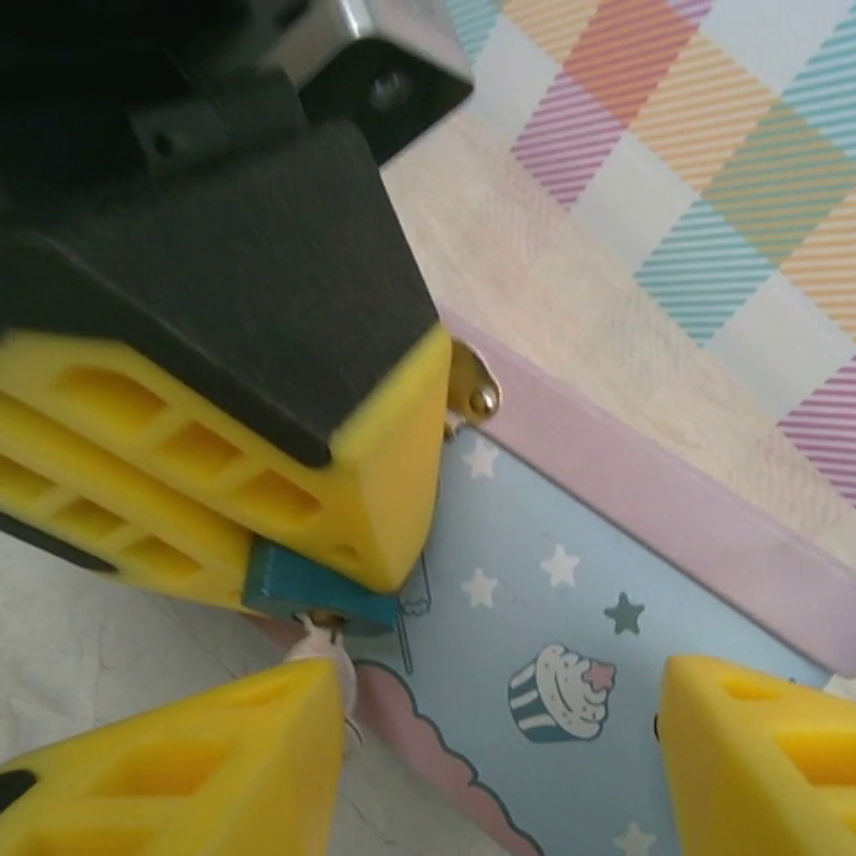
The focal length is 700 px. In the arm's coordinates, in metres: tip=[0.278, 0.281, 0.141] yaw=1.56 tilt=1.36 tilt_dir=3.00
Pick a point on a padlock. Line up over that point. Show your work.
Padlock: at (316, 591)
Going straight down, the gripper lands: below the picture
Gap right in the picture ~ -0.025 m
Gap up in the picture ~ 0.014 m
Picture right, in the arm's axes = (cos(yaw), sin(yaw)) = (cos(1.56), sin(1.56)) = (0.011, 1.000)
Picture up, in the arm's axes = (-sin(yaw), cos(yaw)) = (-1.000, 0.011)
Move = gap right * picture right + gap up * picture up = -0.025 * (0.011, 1.000) + 0.014 * (-1.000, 0.011) = (-0.014, -0.025) m
Goal = tip + move = (0.278, 0.281) + (-0.014, -0.025) = (0.264, 0.256) m
Length of the move = sqrt((-0.014)**2 + (-0.025)**2) = 0.029 m
Lined up before the move (within 0.02 m)? 0.029 >= 0.02, so no
